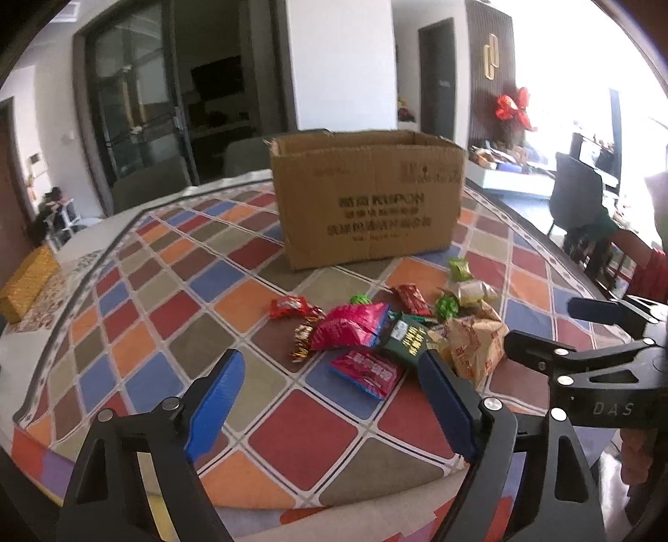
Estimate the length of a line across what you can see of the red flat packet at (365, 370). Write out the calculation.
Actual size ≈ 3.3 cm
Edge pixels: (356, 385), (377, 352)
Apparent size = sqrt((377 - 356)^2 + (385 - 352)^2) = 39 px
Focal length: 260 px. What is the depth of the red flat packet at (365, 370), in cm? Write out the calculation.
Depth = focal length * actual size / apparent size = 260 * 3.3 / 39 = 22.0 cm
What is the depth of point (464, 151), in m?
0.244
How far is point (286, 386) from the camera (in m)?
0.212
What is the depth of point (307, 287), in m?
0.309
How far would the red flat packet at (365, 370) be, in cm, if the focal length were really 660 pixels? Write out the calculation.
Depth = focal length * actual size / apparent size = 660 * 3.3 / 39 = 55.8 cm
